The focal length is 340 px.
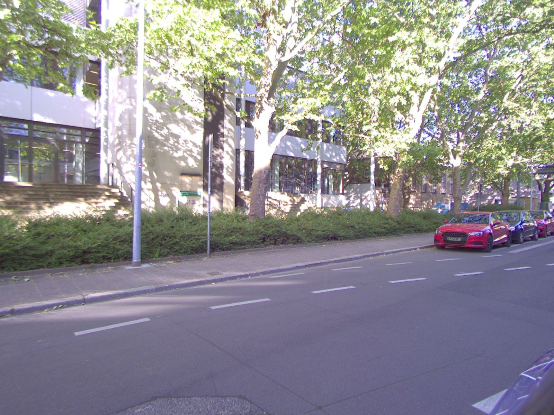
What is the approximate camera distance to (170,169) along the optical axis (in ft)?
55.8

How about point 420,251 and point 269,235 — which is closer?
point 269,235

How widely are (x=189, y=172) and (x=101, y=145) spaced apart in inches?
170

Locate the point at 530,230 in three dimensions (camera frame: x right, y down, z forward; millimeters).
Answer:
(11592, 1009, 16510)

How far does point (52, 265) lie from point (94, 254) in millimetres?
857

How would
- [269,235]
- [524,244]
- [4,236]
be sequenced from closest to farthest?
[4,236]
[269,235]
[524,244]

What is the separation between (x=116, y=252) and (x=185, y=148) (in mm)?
10565

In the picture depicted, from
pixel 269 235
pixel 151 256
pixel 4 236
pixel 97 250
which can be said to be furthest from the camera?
pixel 269 235

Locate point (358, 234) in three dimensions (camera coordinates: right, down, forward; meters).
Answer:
(3.31, 1.09, 14.37)

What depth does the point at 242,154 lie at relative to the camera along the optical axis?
2132cm

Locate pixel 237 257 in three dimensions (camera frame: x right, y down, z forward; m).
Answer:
(-1.09, 1.30, 9.25)

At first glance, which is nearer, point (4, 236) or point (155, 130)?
point (4, 236)

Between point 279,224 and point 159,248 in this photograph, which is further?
point 279,224

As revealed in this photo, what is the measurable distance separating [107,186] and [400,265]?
13.2 meters

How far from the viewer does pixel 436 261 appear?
995cm

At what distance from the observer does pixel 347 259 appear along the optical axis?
10271 mm

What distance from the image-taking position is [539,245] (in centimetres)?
1465

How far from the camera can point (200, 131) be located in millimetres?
18161

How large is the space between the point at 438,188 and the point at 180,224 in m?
54.7

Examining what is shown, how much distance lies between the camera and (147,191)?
53.4 ft

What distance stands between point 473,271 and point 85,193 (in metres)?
14.4

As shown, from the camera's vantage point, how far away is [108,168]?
16.8m

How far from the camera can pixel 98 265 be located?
738cm
